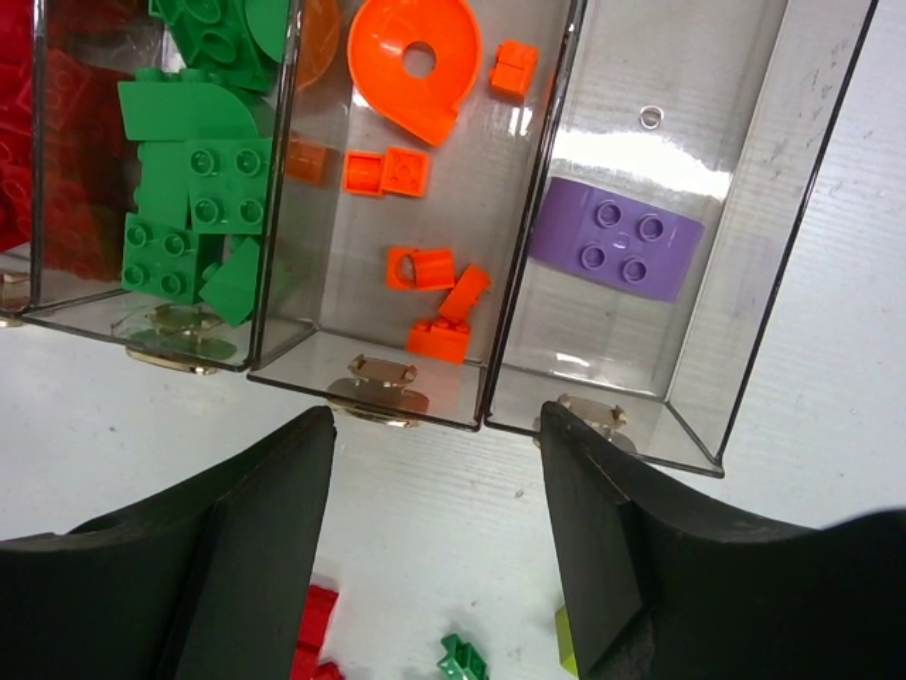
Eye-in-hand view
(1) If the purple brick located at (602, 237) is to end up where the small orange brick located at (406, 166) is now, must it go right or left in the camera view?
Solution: Left
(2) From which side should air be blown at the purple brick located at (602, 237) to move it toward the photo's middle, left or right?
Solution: Right
